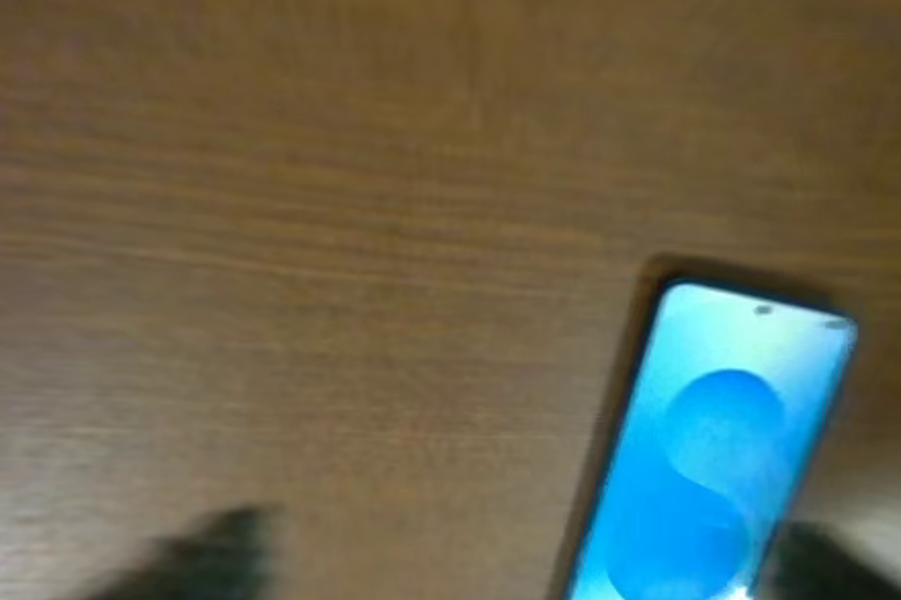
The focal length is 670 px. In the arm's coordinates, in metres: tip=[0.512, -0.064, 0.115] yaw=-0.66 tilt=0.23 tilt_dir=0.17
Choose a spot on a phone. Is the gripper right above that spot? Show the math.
Phone: at (746, 347)
Where the gripper would land: (466, 308)
Gap right in the picture ~ 0.096 m
Gap up in the picture ~ -0.014 m
Picture right, in the arm's axes = (cos(yaw), sin(yaw)) = (cos(-0.66), sin(-0.66)) = (0.790, -0.613)
Picture up, in the arm's axes = (-sin(yaw), cos(yaw)) = (0.613, 0.790)
Move = gap right * picture right + gap up * picture up = 0.096 * (0.790, -0.613) + (-0.014) * (0.613, 0.790) = (0.067, -0.070) m
Goal = tip + move = (0.512, -0.064) + (0.067, -0.070) = (0.579, -0.134) m
Length of the move = sqrt(0.067**2 + (-0.070)**2) = 0.097 m
Lined up (within 0.02 m)? 0.097 >= 0.02, so no
